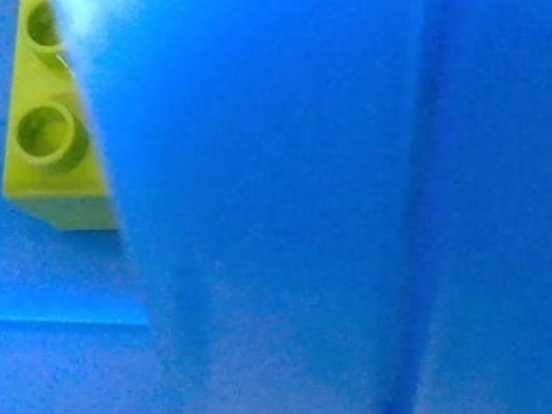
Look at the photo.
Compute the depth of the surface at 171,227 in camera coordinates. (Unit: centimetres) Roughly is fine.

Roughly 4 centimetres.

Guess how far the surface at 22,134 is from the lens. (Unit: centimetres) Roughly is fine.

Its depth is about 9 centimetres.

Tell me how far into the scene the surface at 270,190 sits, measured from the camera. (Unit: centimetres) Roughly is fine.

It's about 4 centimetres away.

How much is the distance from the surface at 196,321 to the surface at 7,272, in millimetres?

That's roughly 79 millimetres.

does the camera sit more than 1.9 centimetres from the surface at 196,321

yes

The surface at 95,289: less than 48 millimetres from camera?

no

